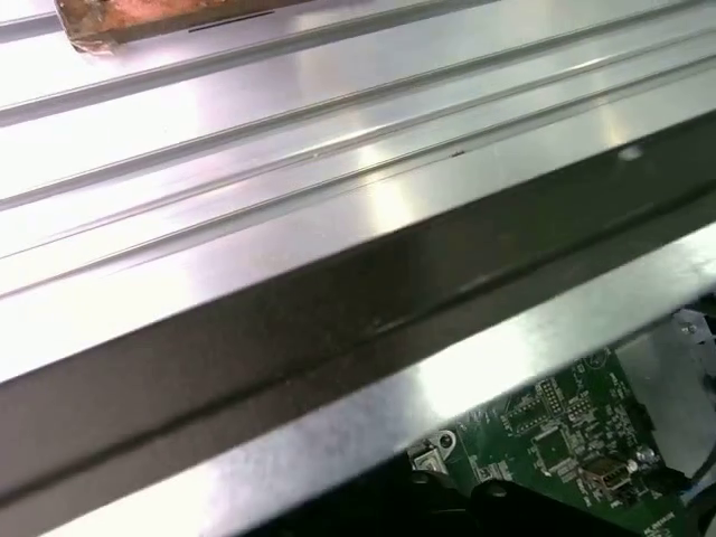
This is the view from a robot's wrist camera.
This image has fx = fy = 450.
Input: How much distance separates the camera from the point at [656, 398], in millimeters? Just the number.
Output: 228
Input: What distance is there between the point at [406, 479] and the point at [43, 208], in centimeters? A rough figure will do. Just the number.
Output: 19
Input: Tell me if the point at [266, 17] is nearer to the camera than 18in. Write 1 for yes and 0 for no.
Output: 1
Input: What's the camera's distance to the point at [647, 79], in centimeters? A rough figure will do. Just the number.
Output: 26
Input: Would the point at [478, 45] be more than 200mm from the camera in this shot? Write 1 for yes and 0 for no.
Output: 1
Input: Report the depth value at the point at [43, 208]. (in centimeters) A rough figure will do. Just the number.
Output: 19
